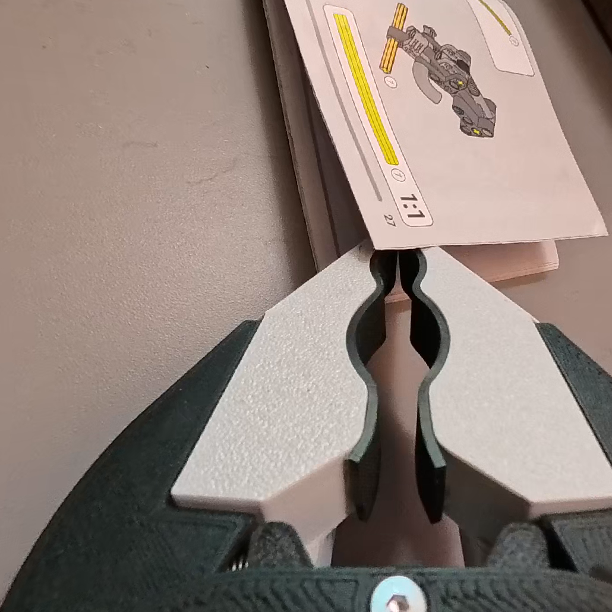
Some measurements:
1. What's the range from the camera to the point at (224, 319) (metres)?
0.137 metres
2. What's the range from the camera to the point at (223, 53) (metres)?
0.153 metres
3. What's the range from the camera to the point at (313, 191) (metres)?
0.149 metres
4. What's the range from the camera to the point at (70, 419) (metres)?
0.122 metres
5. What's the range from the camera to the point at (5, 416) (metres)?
0.119 metres
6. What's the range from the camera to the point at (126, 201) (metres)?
0.136 metres
